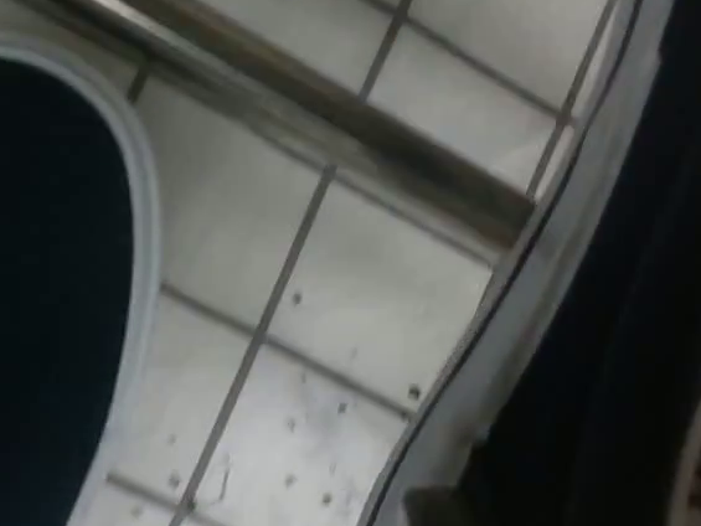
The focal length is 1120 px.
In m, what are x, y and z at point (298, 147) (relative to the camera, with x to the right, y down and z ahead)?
(-0.011, -0.025, 0.248)

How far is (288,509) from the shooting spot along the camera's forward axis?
24.2cm

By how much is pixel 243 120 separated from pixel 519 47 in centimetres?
7.3

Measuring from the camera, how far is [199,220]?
0.794ft

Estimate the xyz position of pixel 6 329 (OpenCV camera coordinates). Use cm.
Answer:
(-6.7, 1.3, 21.5)

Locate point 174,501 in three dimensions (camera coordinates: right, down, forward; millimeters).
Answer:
(-37, 50, 232)

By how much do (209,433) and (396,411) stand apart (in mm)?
44

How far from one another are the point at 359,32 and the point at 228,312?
0.07m

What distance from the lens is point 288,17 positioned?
0.26m

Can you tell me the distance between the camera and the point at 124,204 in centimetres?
22.6

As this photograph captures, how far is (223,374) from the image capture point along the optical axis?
24.0 cm

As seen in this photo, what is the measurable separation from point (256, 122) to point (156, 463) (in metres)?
0.08

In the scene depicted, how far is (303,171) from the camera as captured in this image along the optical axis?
0.832 ft

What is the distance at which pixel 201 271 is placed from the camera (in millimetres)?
241

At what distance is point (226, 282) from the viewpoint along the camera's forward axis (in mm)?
243

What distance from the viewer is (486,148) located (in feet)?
0.89

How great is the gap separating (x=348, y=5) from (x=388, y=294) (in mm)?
67
